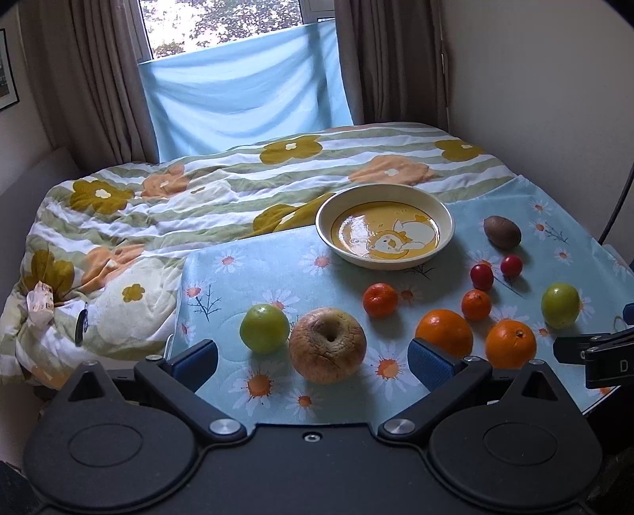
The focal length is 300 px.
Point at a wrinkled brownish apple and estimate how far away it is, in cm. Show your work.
Location: (327, 344)
Edge pixels: (290, 357), (364, 333)
Size in pixels = √((364 - 290)² + (357 - 333)²) = 78 px
Real size ≈ 6.9 cm
Depth = focal length · real size / size in pixels = 300 · 6.9 / 78 = 26.5 cm
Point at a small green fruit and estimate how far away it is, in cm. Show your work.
Location: (265, 328)
Edge pixels: (246, 345), (281, 311)
Size in pixels = √((281 - 246)² + (345 - 311)²) = 49 px
Real size ≈ 5.1 cm
Depth = focal length · real size / size in pixels = 300 · 5.1 / 49 = 31.2 cm
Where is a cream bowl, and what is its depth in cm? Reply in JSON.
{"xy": [344, 201], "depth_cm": 46.6}
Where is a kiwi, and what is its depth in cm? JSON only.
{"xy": [503, 233], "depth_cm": 35.6}
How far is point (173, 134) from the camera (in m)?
1.43
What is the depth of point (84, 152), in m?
1.16
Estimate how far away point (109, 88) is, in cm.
100.0
